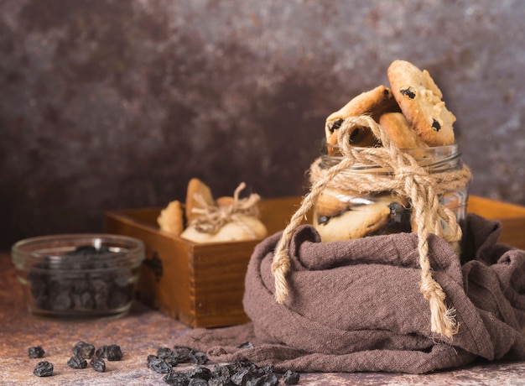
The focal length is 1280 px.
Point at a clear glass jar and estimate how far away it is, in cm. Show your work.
Position in the image: (382, 204)
Edge pixels: (313, 217), (462, 165)
Size in the image = sqrt((462 - 313)^2 + (217 - 165)^2) = 158 px
Physical size ≈ 9.3 cm
Distance = focal length * physical size / size in the image = 1280 * 9.3 / 158 = 75.3 cm
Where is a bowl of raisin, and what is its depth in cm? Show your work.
Position in the image: (78, 274)
Edge pixels: (18, 274), (138, 273)
Size in the image = sqrt((138 - 18)^2 + (274 - 273)^2) = 120 px
Physical size ≈ 8.2 cm
Distance = focal length * physical size / size in the image = 1280 * 8.2 / 120 = 87.5 cm
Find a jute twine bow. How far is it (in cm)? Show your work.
Position in the image: (394, 183)
Edge pixels: (317, 159), (458, 327)
Size in the image = sqrt((458 - 317)^2 + (327 - 159)^2) = 219 px
Physical size ≈ 12.5 cm
Distance = focal length * physical size / size in the image = 1280 * 12.5 / 219 = 73.1 cm
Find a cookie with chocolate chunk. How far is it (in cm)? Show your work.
Position in the image: (359, 218)
Edge pixels: (317, 231), (407, 204)
Size in the image = sqrt((407 - 317)^2 + (231 - 204)^2) = 94 px
Physical size ≈ 5.5 cm
Distance = focal length * physical size / size in the image = 1280 * 5.5 / 94 = 74.9 cm
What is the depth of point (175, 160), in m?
1.125
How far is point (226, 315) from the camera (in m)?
0.850
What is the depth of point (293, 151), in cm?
115.4
